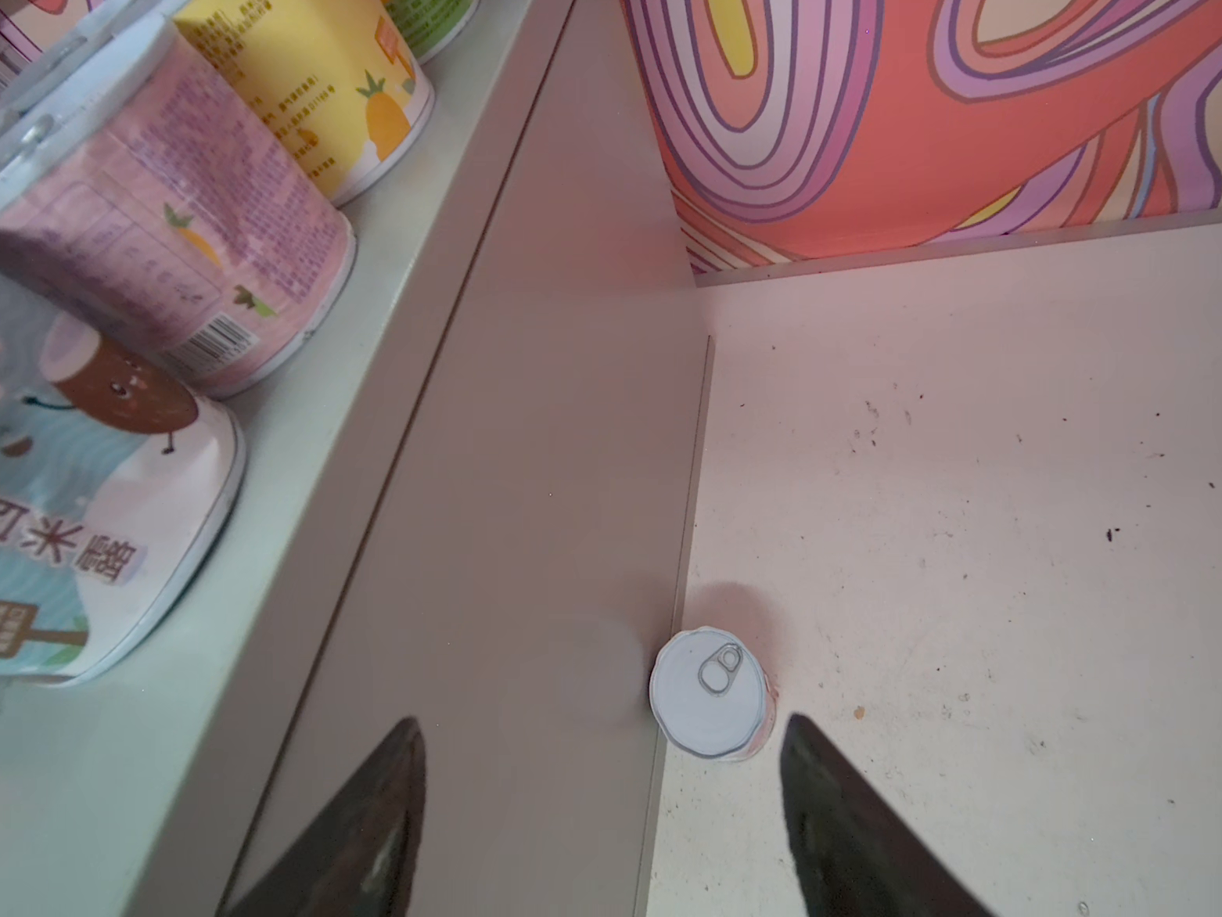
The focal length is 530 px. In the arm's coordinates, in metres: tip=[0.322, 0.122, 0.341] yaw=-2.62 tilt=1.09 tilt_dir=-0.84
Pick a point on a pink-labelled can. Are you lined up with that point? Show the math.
Pink-labelled can: at (141, 201)
Going straight down, the gripper lands at: (765, 796)
Gap right in the picture ≈ -0.083 m
Gap up in the picture ≈ 0.101 m
Picture right, in the arm's axes = (cos(yaw), sin(yaw)) = (cos(-2.62), sin(-2.62)) = (-0.867, -0.498)
Picture up, in the arm's axes = (-sin(yaw), cos(yaw)) = (0.498, -0.867)
Move = gap right * picture right + gap up * picture up = -0.083 * (-0.867, -0.498) + 0.101 * (0.498, -0.867) = (0.122, -0.046) m
Goal = tip + move = (0.322, 0.122) + (0.122, -0.046) = (0.444, 0.076) m
Length of the move = sqrt(0.122^2 + (-0.046)^2) = 0.130 m
Lined up (within 0.02 m)? 0.130 >= 0.02, so no
